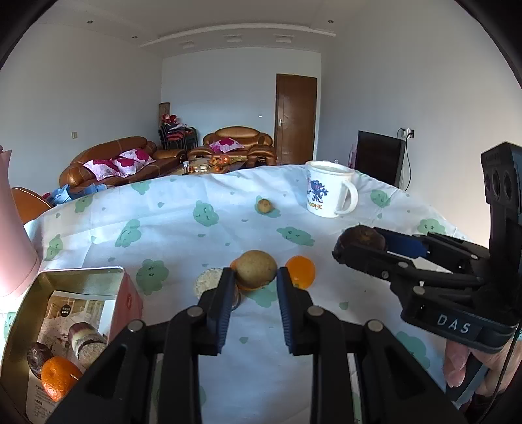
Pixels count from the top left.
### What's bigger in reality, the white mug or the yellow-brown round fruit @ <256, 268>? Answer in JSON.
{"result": "white mug"}

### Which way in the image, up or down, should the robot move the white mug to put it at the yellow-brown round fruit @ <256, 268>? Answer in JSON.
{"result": "down"}

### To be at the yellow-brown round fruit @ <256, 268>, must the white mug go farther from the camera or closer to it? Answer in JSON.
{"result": "closer"}

